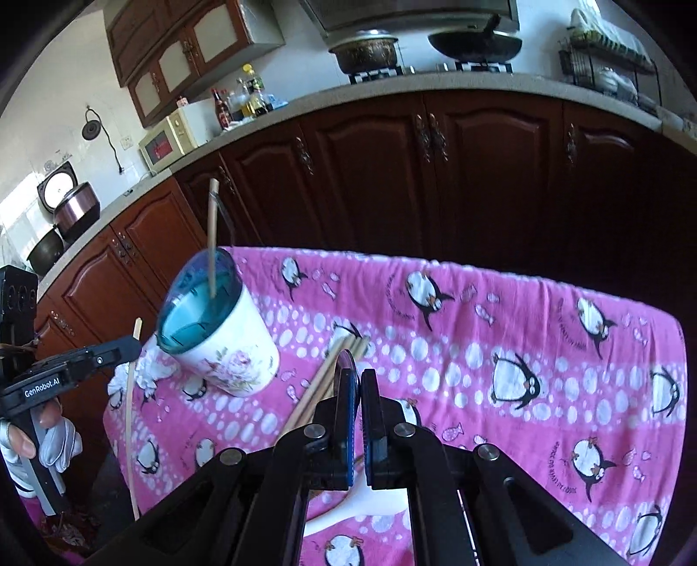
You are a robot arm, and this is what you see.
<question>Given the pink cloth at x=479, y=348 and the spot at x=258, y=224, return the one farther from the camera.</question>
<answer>The spot at x=258, y=224.</answer>
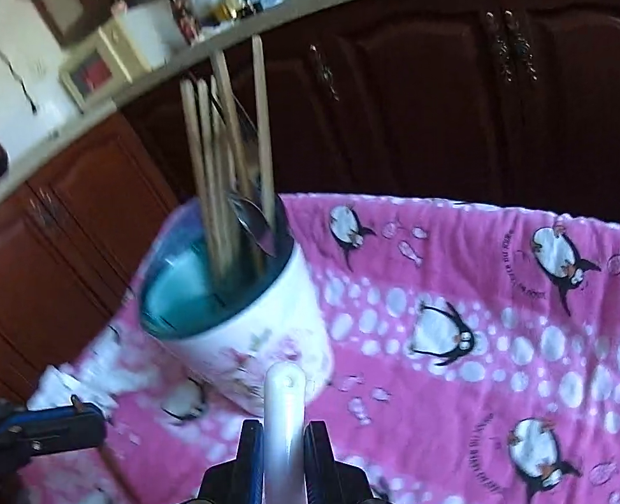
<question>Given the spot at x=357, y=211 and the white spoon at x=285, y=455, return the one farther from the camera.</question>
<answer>The spot at x=357, y=211.</answer>
